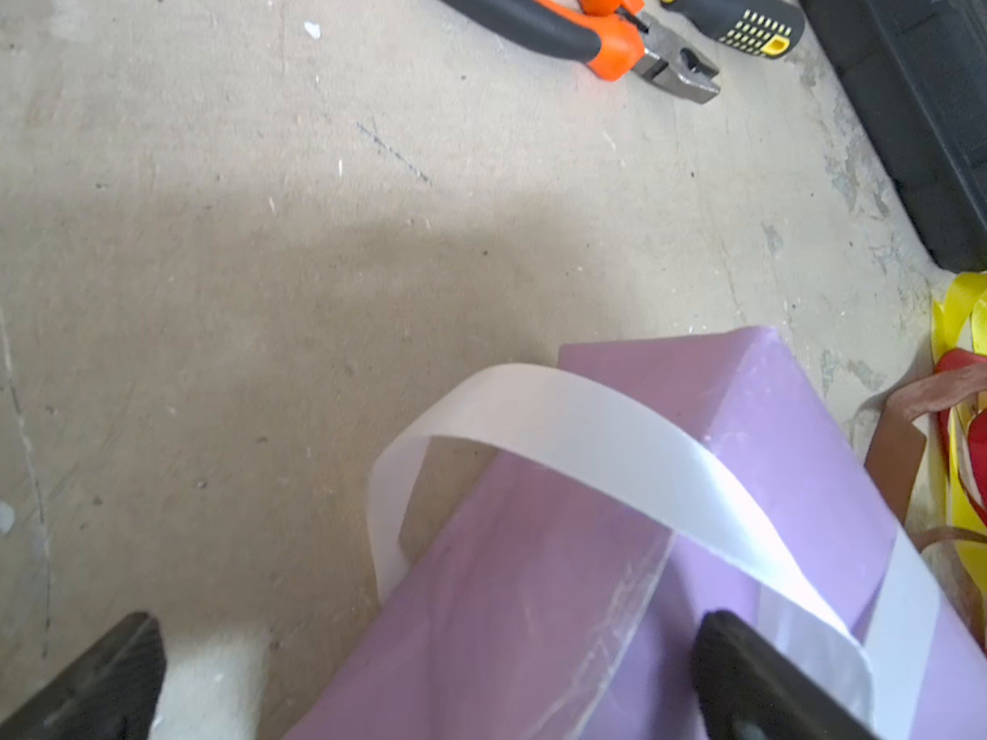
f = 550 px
The lilac box located at x=756, y=412: left or right of the hand?
Answer:
right
How far in front of the tool tip does the lilac box located at x=756, y=412 sit along the gripper's pointing direction, ignoring sideways offset, in mm?
Answer:
36
Looking through the wrist camera, do I go up or down to face the lilac box located at x=756, y=412 head-on?
Answer:
up
